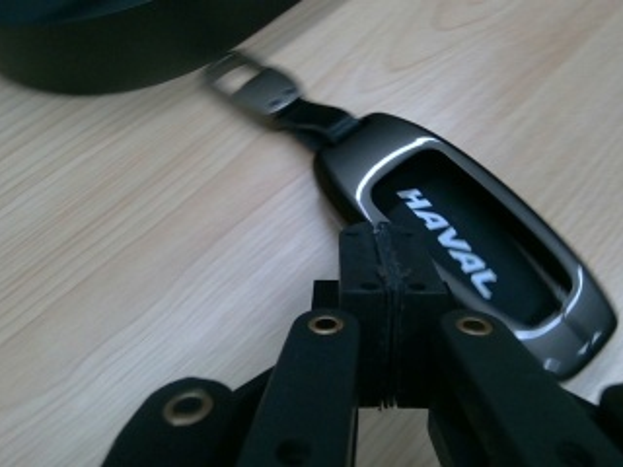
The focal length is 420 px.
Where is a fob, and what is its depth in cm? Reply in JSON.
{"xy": [400, 179], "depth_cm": 12.7}
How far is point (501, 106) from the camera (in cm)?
14.6
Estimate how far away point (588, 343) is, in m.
0.101
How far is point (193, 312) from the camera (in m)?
0.119
